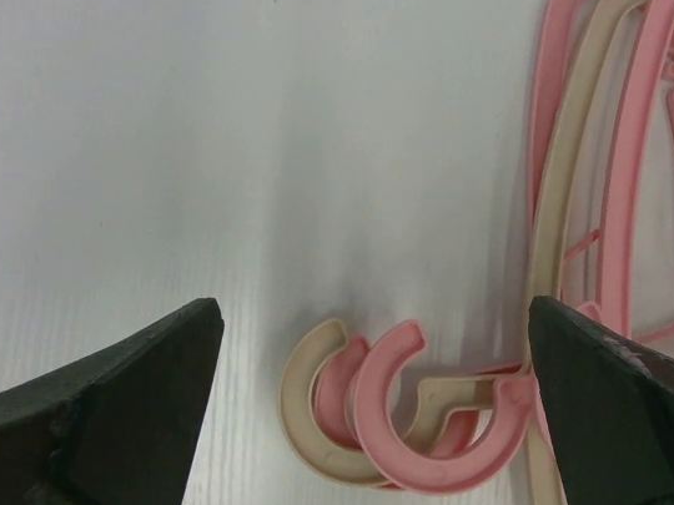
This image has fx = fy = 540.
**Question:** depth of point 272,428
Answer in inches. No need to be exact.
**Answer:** approximately 10 in

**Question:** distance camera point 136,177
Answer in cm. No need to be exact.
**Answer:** approximately 27 cm

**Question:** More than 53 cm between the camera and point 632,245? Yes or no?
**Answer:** no

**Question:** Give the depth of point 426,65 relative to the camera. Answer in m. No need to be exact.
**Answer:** approximately 0.28 m

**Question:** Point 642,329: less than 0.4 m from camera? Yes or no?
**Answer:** yes

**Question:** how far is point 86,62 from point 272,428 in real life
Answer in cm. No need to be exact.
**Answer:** approximately 20 cm

